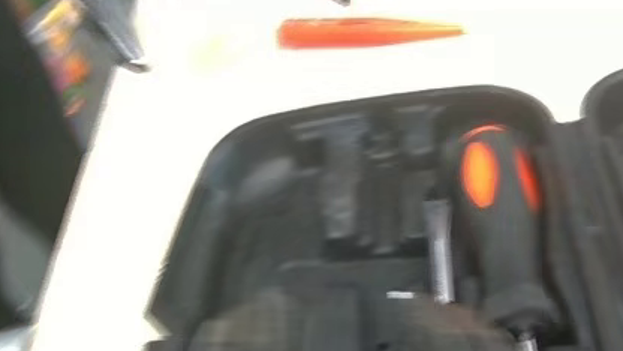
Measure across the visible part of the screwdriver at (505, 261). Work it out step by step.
Physical size ≈ 2.0 cm
Edges: (477, 266), (541, 256)
Size in pixels = √((541 − 477)² + (266 − 256)²) = 65 px
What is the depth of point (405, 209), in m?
0.223
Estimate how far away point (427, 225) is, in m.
0.212
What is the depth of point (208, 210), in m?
0.233
